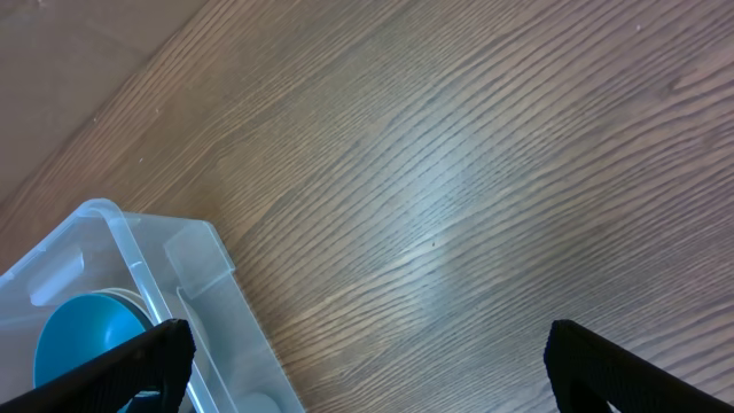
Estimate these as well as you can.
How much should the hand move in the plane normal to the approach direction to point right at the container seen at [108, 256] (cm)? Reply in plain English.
The alignment correction needed for the container seen at [108, 256] in the gripper's frame is 25.6 cm left and 12.8 cm down.
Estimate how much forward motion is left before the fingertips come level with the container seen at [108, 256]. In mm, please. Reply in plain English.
The approach depth from the fingertips to the container seen at [108, 256] is about 239 mm.
